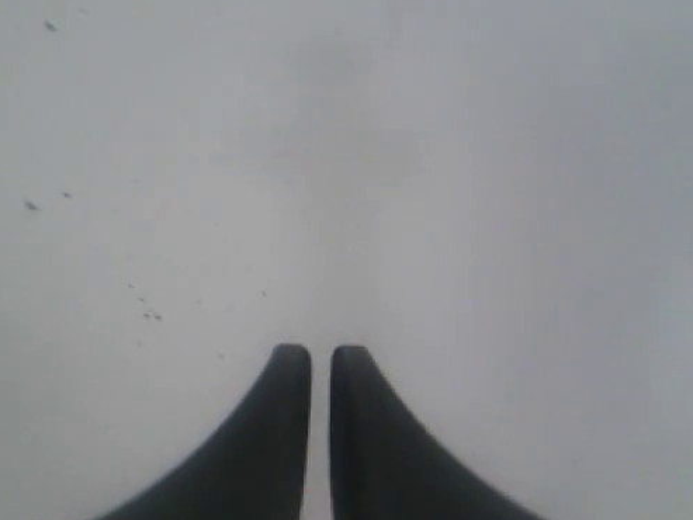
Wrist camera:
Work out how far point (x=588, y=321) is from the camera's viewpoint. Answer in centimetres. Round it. approx. 73 centimetres
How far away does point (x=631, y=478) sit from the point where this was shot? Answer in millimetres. approx. 862 millimetres
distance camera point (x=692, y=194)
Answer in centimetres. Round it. approx. 69 centimetres
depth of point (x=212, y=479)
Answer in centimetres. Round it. approx. 7 centimetres
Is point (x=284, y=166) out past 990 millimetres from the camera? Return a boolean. false
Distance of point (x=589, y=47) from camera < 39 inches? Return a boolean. true
